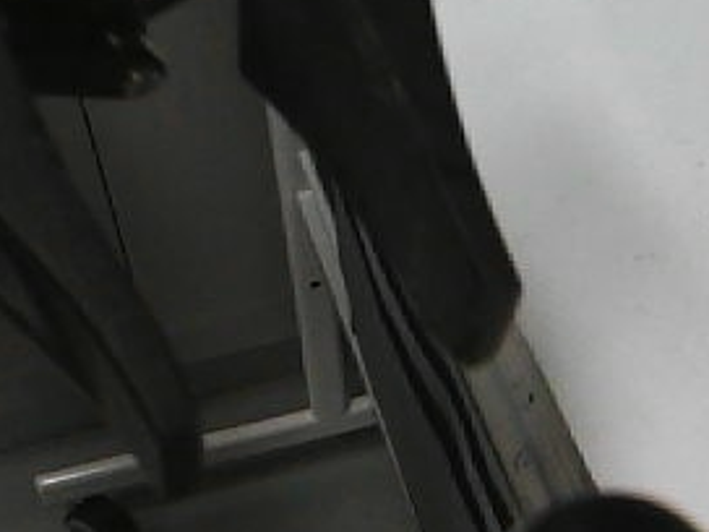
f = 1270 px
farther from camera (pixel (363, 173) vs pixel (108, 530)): Pixel (108, 530)
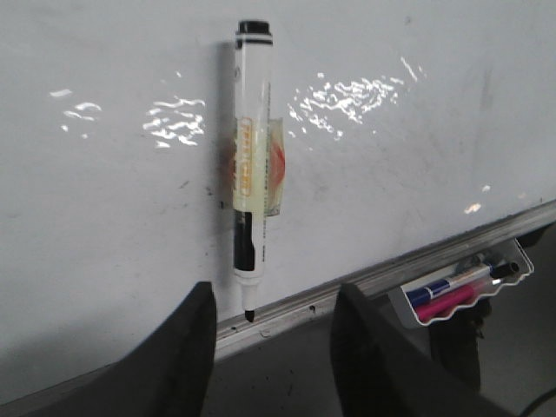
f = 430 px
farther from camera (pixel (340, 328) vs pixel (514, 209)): Pixel (514, 209)
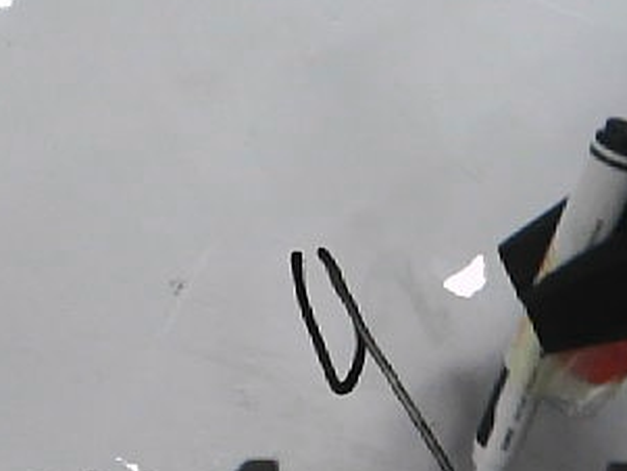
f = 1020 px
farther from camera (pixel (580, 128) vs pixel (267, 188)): Pixel (580, 128)
